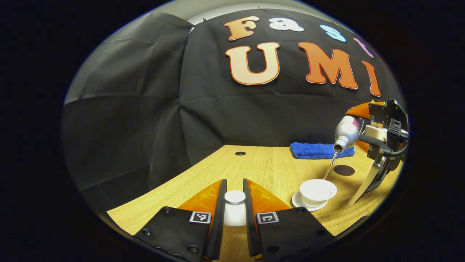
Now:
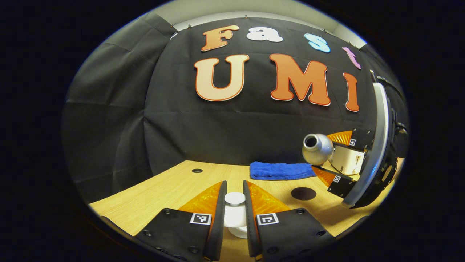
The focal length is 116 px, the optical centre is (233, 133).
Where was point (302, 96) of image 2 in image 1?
[333, 80]
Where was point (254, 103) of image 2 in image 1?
[291, 86]
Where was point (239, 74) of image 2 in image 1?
[274, 59]
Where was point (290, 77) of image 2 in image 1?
[320, 63]
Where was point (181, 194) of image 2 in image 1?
[233, 176]
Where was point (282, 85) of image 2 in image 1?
[315, 70]
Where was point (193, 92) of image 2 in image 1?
[229, 78]
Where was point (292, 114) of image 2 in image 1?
[327, 96]
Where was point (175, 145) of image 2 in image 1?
[215, 130]
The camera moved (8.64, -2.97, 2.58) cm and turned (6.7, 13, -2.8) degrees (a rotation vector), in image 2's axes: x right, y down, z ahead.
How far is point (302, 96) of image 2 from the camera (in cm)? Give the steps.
Match in image 1: (333, 80)
Lens distortion: too large to triangulate
Depth: about 51.2 cm
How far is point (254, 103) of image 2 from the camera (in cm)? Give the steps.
Match in image 1: (291, 86)
Lens distortion: too large to triangulate
Depth: about 58.4 cm
